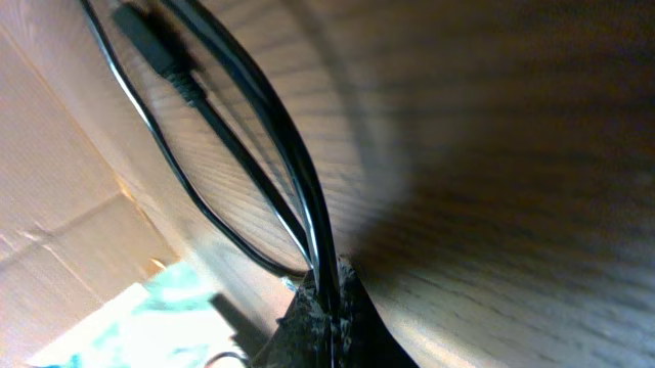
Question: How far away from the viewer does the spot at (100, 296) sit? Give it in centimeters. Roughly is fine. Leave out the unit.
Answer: 76

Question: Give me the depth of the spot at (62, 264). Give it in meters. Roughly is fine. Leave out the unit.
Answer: 0.70

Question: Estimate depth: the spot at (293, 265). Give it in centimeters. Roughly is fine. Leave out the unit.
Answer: 14

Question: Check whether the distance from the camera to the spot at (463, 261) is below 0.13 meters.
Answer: Yes.

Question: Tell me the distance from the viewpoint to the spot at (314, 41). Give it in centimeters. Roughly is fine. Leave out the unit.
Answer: 5

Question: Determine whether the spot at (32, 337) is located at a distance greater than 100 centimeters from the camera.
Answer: No.

